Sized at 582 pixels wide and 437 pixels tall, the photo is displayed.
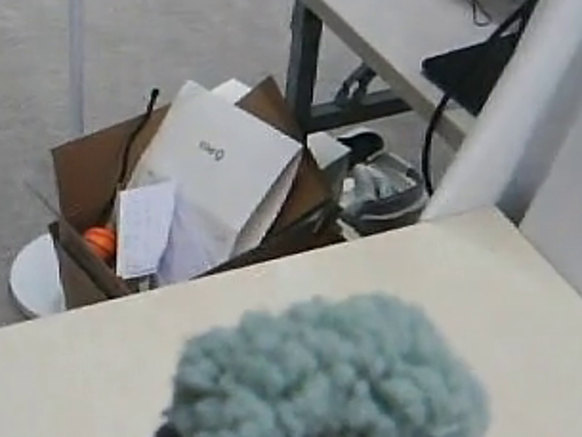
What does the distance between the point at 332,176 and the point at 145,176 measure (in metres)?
0.371

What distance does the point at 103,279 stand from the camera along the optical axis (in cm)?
139.1

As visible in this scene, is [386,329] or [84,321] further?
[84,321]

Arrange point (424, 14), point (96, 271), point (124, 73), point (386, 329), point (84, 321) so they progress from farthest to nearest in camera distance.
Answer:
point (124, 73)
point (96, 271)
point (424, 14)
point (84, 321)
point (386, 329)

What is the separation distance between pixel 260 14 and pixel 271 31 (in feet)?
0.327

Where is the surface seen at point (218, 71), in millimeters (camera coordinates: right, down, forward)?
(-196, -394, 2543)

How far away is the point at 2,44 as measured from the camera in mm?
2512

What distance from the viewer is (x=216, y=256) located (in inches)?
53.17

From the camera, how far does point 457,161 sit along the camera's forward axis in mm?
838

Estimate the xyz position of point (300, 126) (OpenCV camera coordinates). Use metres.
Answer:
(0.013, -0.136, 1.424)

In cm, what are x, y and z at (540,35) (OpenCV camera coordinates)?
(18.4, -13.6, 74.2)

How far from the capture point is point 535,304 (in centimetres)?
80.3

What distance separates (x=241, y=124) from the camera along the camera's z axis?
1407mm

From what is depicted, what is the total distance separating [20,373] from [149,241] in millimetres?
740

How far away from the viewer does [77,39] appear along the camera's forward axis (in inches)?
58.63

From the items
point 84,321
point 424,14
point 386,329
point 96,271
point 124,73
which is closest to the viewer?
point 386,329

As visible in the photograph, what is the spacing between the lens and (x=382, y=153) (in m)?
1.876

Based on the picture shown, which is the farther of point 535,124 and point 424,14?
point 424,14

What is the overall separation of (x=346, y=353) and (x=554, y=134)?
2.406 ft

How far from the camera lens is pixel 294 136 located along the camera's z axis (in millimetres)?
1397

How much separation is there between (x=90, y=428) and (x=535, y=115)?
43.9cm

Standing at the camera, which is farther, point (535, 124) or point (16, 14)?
point (16, 14)

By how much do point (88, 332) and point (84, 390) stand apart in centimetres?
5.7
